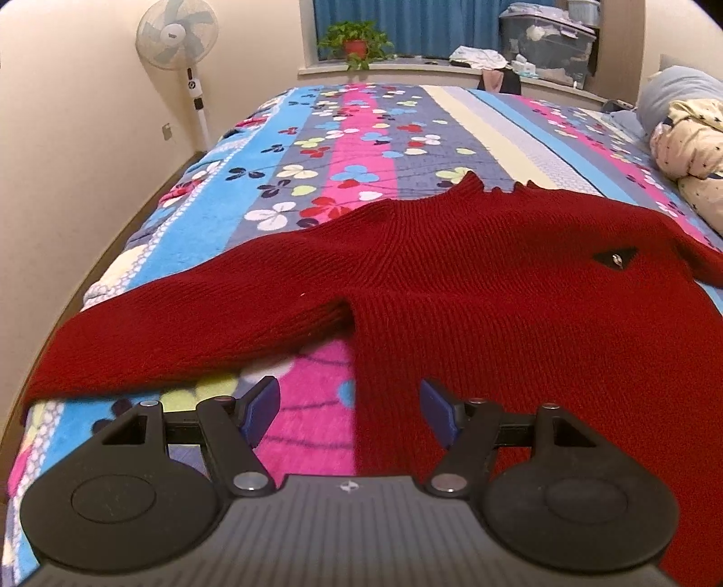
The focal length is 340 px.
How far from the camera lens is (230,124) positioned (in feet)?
5.551

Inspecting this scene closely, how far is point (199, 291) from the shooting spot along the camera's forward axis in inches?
11.89

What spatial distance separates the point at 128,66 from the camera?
107.0 cm

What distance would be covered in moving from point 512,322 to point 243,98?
195.0 centimetres

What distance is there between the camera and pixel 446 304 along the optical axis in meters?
0.244

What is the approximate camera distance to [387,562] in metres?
0.041

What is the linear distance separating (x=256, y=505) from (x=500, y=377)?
0.209 metres

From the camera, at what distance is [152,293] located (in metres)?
0.303

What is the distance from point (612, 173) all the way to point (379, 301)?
76.9cm

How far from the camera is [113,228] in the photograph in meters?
1.224

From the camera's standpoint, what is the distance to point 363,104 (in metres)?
0.897

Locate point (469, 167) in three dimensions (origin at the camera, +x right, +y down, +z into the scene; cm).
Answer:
(20.7, -23.4, 53.1)

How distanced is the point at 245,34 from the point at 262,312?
1.868 metres

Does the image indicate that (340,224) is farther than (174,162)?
No

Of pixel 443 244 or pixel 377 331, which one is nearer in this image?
pixel 377 331

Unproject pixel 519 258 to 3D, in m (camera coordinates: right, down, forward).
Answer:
(0.170, -0.043, 0.308)

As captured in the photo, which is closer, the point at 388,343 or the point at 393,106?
the point at 388,343

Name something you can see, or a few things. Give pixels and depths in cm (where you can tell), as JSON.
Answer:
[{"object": "dark red knitted sweater", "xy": [475, 270], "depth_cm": 30.6}, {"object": "potted plant", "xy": [355, 43], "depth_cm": 155.8}, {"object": "standing fan", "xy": [179, 40], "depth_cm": 110.2}, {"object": "flowered bedspread", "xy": [361, 135], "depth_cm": 66.9}, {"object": "storage box", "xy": [547, 32]}]
